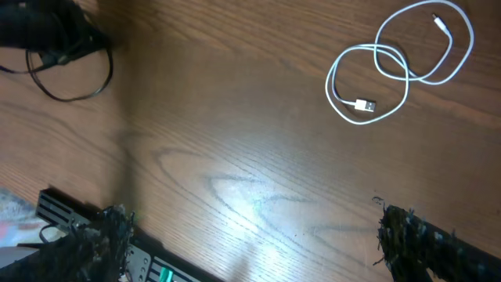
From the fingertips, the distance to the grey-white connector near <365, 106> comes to 32.5 cm.
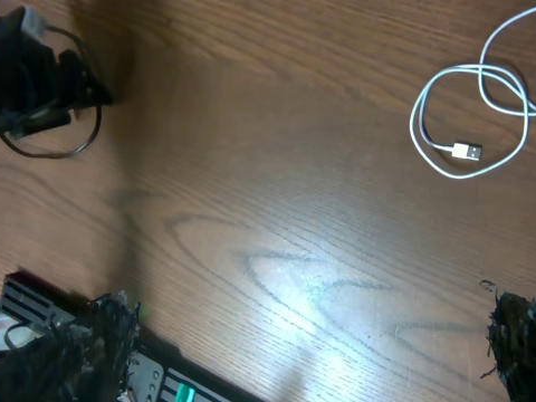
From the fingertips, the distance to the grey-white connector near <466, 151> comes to 32.4 cm.
